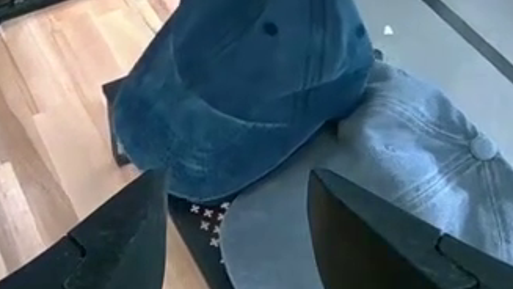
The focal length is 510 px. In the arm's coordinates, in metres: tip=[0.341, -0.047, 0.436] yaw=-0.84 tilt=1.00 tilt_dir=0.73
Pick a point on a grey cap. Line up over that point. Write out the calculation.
Grey cap: pixel (438, 179)
Spot straight below the gripper: below the image
Offset right in the image ≈ 0.151 m
Offset up in the image ≈ 0.110 m
Image right, in the arm's axes = (cos(yaw), sin(yaw)) = (cos(-0.84), sin(-0.84)) = (0.667, -0.745)
Image up, in the arm's axes = (-sin(yaw), cos(yaw)) = (0.745, 0.667)
Move = offset right × image right + offset up × image up = 0.151 × (0.667, -0.745) + 0.110 × (0.745, 0.667) = (0.183, -0.039) m
Goal = tip + move = (0.341, -0.047) + (0.183, -0.039) = (0.524, -0.086) m
Length of the move = √(0.183² + (-0.039)²) = 0.187 m
Lined up before moving (within 0.02 m)? 0.187 ≥ 0.02, so no
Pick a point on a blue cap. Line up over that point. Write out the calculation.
Blue cap: pixel (250, 52)
Spot straight below the gripper: below the image
Offset right in the image ≈ 0.029 m
Offset up in the image ≈ 0.203 m
Image right, in the arm's axes = (cos(yaw), sin(yaw)) = (cos(-0.84), sin(-0.84)) = (0.667, -0.745)
Image up, in the arm's axes = (-sin(yaw), cos(yaw)) = (0.745, 0.667)
Move = offset right × image right + offset up × image up = 0.029 × (0.667, -0.745) + 0.203 × (0.745, 0.667) = (0.171, 0.114) m
Goal = tip + move = (0.341, -0.047) + (0.171, 0.114) = (0.512, 0.067) m
Length of the move = √(0.171² + 0.114²) = 0.206 m
Lined up before moving (within 0.02 m)? 0.206 ≥ 0.02, so no
